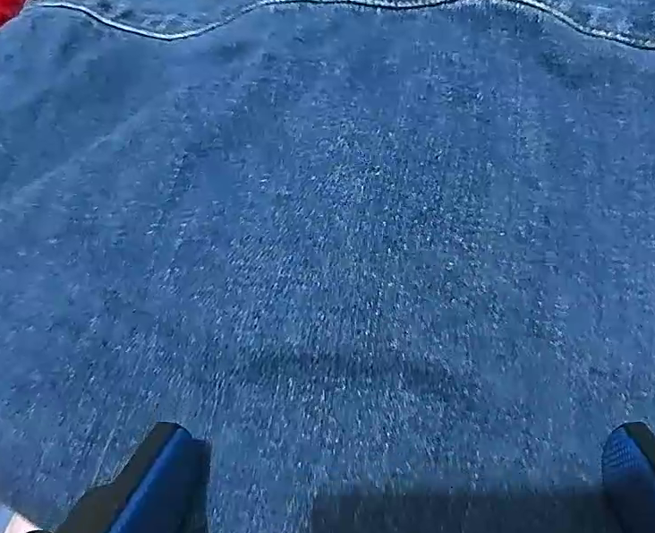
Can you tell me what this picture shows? It's a close-up of blue denim fabric, likely a garment, with a curved stitched seam along the top, a bit of red in the upper left corner, and two black-and-blue gripper fingers at the bottom.
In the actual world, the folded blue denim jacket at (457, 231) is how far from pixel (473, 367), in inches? 1.2
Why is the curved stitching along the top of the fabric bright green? The stitching isn't green; it's a pale, whitish color.
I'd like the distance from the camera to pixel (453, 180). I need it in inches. 5.0
